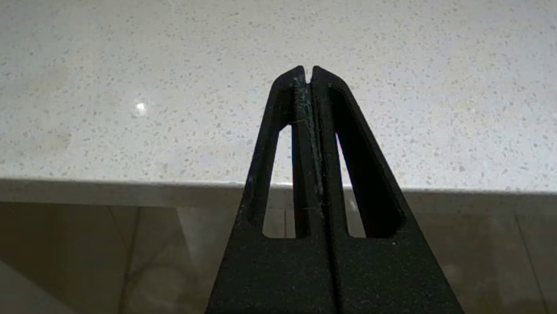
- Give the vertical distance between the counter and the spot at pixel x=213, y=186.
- Around 0.0cm.
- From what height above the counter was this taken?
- Around 32.2cm.
